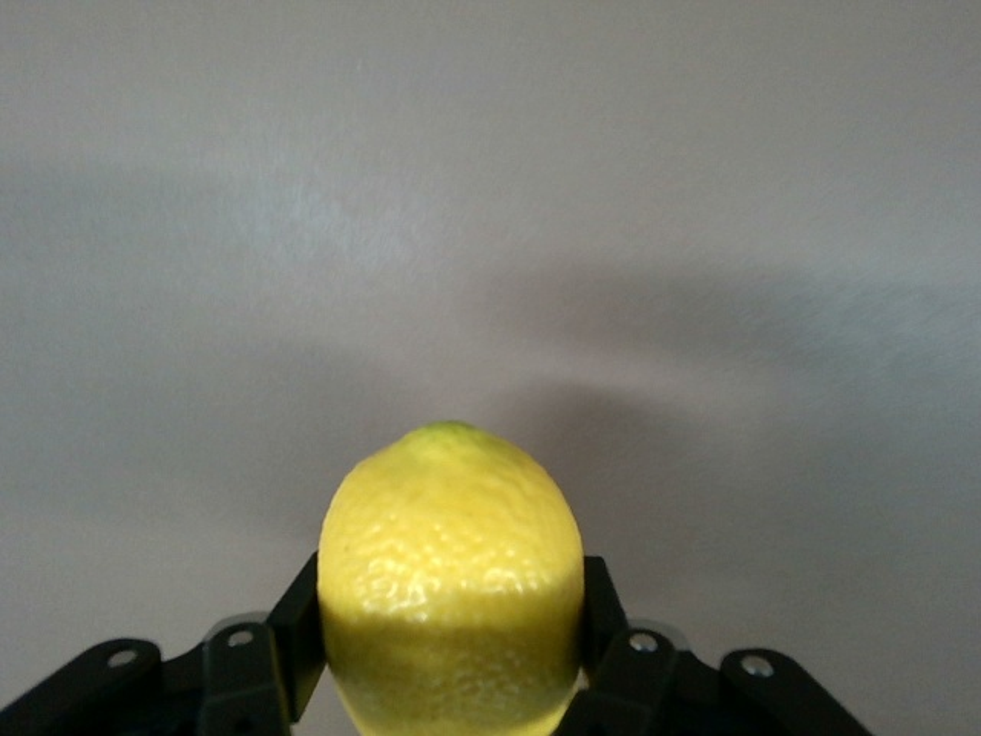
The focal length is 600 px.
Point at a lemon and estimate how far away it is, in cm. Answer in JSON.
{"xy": [451, 558], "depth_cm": 12.4}
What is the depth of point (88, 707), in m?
0.09
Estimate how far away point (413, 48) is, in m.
0.23
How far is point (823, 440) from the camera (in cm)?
24.2
